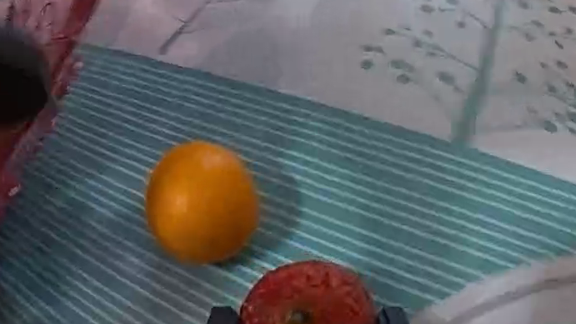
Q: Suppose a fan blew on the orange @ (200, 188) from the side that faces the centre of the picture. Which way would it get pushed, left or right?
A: Left.
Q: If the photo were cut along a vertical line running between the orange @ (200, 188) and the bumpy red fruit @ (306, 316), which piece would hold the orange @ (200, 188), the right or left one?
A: Left.
